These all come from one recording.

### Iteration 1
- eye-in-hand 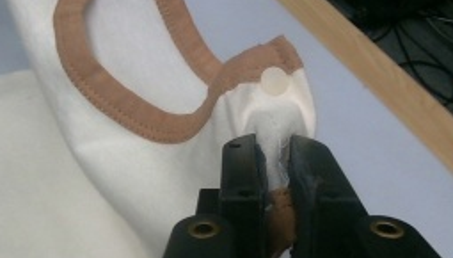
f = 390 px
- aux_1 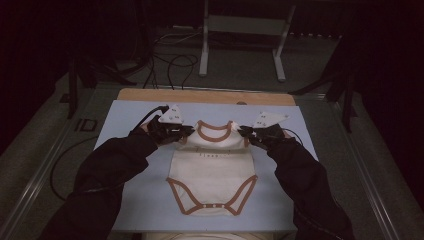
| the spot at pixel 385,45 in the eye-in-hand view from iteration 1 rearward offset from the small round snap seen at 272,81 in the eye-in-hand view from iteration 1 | 152.8 cm. |
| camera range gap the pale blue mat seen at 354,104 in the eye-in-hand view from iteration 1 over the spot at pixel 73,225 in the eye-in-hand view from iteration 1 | 12.9 cm. |

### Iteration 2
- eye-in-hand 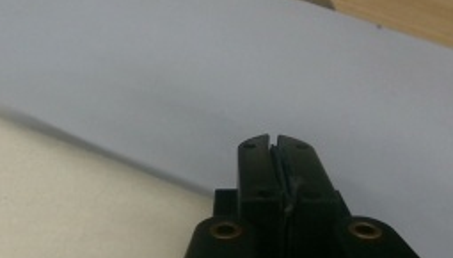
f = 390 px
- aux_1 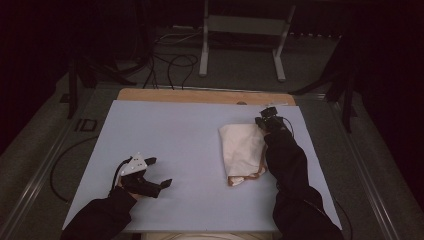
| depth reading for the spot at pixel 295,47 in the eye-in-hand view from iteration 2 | 19.3 cm. |
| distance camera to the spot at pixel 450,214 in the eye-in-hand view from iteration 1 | 30.6 cm. |
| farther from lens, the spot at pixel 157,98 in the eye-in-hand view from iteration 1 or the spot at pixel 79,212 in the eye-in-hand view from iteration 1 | The spot at pixel 79,212 in the eye-in-hand view from iteration 1. |
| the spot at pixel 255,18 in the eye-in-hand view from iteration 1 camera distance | 42.2 cm. |
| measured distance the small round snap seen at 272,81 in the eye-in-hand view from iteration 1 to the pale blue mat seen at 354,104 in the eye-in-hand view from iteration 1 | 27.7 cm. |
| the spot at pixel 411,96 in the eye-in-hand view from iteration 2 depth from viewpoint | 17.8 cm. |
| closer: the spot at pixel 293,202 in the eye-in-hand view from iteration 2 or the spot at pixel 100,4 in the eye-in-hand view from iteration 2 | The spot at pixel 293,202 in the eye-in-hand view from iteration 2. |
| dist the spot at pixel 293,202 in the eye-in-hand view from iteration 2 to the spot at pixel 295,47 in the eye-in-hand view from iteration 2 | 12.7 cm. |
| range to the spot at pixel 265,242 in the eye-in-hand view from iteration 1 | 8.3 cm. |
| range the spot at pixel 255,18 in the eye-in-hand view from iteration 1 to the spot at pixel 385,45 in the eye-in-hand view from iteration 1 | 139.9 cm. |
